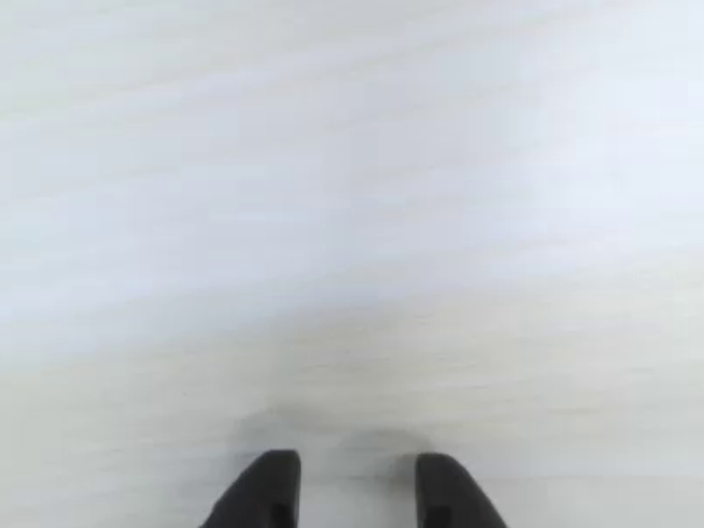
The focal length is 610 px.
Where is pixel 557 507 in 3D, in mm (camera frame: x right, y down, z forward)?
(40, 48, 122)

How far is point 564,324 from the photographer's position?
122 mm

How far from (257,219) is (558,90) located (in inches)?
2.53

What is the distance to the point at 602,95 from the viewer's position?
12.3 centimetres

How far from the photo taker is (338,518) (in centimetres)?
12.5

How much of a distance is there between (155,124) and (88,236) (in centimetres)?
2.9

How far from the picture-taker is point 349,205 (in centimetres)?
12.6

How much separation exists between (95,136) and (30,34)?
2.7 cm

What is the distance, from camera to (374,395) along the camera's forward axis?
0.125 m

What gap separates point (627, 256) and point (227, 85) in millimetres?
87

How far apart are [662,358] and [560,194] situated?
0.036 meters

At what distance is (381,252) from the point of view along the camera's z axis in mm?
125

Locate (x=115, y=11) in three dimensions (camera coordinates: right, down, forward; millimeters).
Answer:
(-51, -55, 131)

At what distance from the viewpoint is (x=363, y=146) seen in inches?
4.96

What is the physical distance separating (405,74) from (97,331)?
0.279ft

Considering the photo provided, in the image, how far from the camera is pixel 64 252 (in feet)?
0.430

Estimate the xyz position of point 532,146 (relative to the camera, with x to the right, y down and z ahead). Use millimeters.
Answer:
(35, -23, 123)

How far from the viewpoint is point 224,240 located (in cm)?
12.8
